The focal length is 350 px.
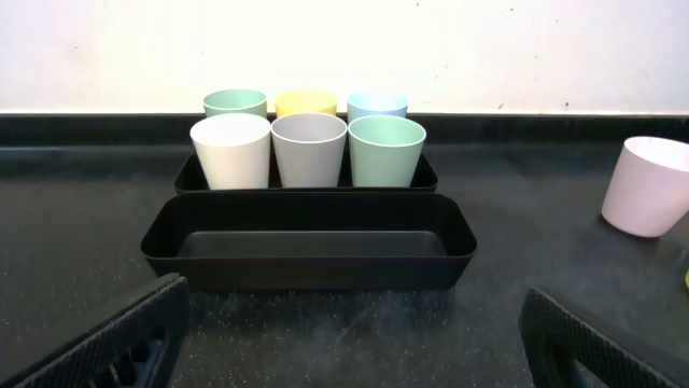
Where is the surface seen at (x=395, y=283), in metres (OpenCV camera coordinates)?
(0.049, 0.076, 0.297)

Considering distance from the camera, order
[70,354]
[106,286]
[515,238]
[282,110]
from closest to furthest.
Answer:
[70,354] < [106,286] < [515,238] < [282,110]

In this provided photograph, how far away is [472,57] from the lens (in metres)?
0.527

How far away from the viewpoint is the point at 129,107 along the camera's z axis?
0.530 metres

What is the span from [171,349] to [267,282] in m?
0.200

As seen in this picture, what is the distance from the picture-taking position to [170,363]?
9.0 cm

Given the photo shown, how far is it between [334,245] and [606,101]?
21.63 inches

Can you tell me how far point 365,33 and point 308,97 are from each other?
12.5 centimetres

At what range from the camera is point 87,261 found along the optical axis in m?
0.316

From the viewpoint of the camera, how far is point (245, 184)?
0.354 meters

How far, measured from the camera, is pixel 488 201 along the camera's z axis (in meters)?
0.416

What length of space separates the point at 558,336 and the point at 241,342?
0.221 meters

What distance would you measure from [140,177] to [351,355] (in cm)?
35.8

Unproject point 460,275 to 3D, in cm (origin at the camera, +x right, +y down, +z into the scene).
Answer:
(10.3, 6.8, 29.3)

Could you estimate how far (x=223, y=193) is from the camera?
330 millimetres

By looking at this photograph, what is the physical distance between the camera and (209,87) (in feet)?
1.721

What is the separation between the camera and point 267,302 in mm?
282

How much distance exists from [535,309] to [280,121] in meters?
0.335

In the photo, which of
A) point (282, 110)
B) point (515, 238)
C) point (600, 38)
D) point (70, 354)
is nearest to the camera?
point (70, 354)

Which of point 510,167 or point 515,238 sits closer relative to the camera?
point 515,238

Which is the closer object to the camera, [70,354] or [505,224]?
[70,354]

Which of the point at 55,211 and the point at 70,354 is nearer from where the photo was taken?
the point at 70,354

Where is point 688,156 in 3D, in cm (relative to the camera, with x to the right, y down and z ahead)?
(36.5, -4.0, 36.1)
